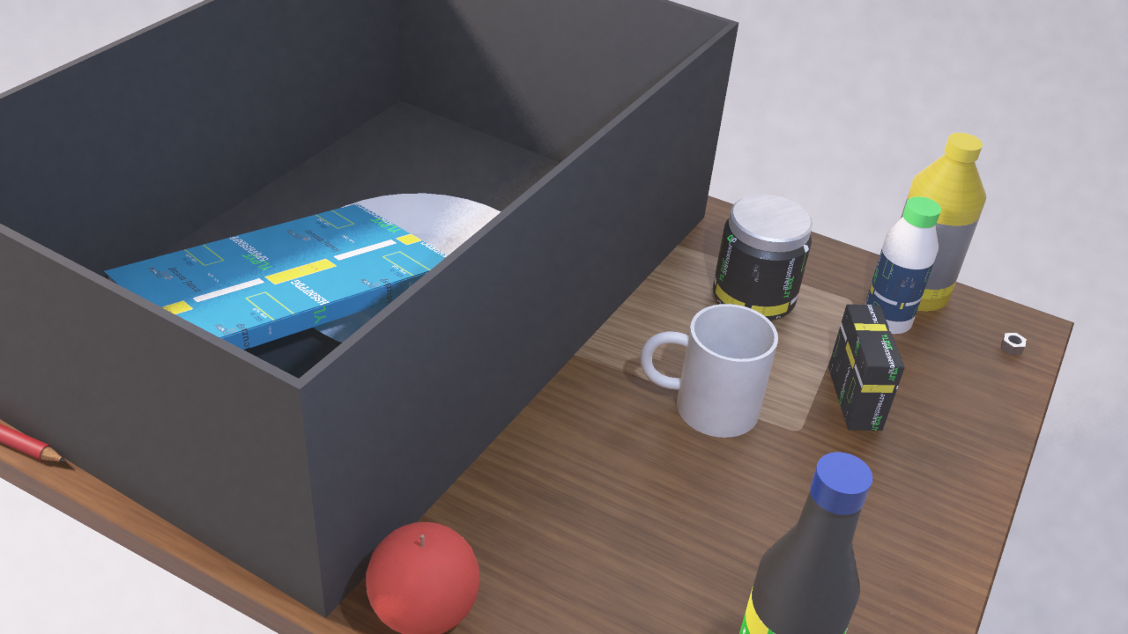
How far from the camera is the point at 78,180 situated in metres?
0.964

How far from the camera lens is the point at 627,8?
43.45 inches

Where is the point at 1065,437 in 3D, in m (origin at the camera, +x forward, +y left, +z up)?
(2.243, -0.986, -0.236)

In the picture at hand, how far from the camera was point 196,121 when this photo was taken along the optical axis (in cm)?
105.8

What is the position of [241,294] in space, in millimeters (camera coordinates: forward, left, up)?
(942, 266, 19)

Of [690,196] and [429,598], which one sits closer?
[429,598]

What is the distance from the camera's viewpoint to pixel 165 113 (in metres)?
1.020

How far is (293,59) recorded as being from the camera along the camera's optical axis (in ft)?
3.748

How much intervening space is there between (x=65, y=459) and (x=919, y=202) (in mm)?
743

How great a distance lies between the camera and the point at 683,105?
3.322 feet

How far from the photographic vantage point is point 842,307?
3.592ft

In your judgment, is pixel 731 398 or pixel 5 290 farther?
pixel 731 398

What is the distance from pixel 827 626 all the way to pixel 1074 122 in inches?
116.68

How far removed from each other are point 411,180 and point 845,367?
0.499 m

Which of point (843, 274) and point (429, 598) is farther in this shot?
point (843, 274)

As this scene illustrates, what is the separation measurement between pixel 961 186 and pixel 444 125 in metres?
0.572

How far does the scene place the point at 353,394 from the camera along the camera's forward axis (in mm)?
706
